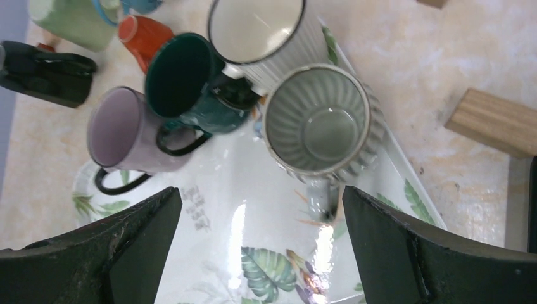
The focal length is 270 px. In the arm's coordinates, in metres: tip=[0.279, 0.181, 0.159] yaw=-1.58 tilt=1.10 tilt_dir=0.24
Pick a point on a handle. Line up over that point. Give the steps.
Handle: at (321, 190)
Going straight down, the gripper lands at: (325, 196)
Gap right in the picture ≈ 0.015 m
Gap up in the picture ≈ 0.004 m
Picture right, in the arm's axes = (cos(yaw), sin(yaw)) = (cos(-1.58), sin(-1.58)) = (-0.009, -1.000)
Picture up, in the arm's axes = (-sin(yaw), cos(yaw)) = (1.000, -0.009)
Move = gap right × picture right + gap up × picture up = 0.015 × (-0.009, -1.000) + 0.004 × (1.000, -0.009) = (0.004, -0.015) m
New position = tip + move = (0.279, 0.181) + (0.004, -0.015) = (0.283, 0.166) m
Distance to move = √(0.004² + (-0.015)²) = 0.016 m
Already lined up (within 0.02 m)? 0.016 < 0.02, so yes
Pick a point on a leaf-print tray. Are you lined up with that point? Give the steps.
Leaf-print tray: at (252, 256)
Going straight down, the gripper lands at: (325, 196)
Gap right in the picture ≈ -0.082 m
Gap up in the picture ≈ -0.064 m
Picture right, in the arm's axes = (cos(yaw), sin(yaw)) = (cos(-1.58), sin(-1.58)) = (-0.009, -1.000)
Picture up, in the arm's axes = (-sin(yaw), cos(yaw)) = (1.000, -0.009)
Move = gap right × picture right + gap up × picture up = -0.082 × (-0.009, -1.000) + (-0.064) × (1.000, -0.009) = (-0.063, 0.083) m
New position = tip + move = (0.279, 0.181) + (-0.063, 0.083) = (0.216, 0.264) m
Distance to move = √((-0.063)² + 0.083²) = 0.104 m
Lined up (within 0.02 m)? 0.104 ≥ 0.02, so no
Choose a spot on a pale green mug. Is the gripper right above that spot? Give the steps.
Pale green mug: at (68, 17)
Going straight down, the gripper lands at: (325, 196)
Gap right in the picture ≈ -0.354 m
Gap up in the picture ≈ 0.262 m
Picture right, in the arm's axes = (cos(yaw), sin(yaw)) = (cos(-1.58), sin(-1.58)) = (-0.009, -1.000)
Picture up, in the arm's axes = (-sin(yaw), cos(yaw)) = (1.000, -0.009)
Move = gap right × picture right + gap up × picture up = -0.354 × (-0.009, -1.000) + 0.262 × (1.000, -0.009) = (0.265, 0.352) m
New position = tip + move = (0.279, 0.181) + (0.265, 0.352) = (0.544, 0.533) m
Distance to move = √(0.265² + 0.352²) = 0.441 m
Lined up (within 0.02 m)? 0.441 ≥ 0.02, so no
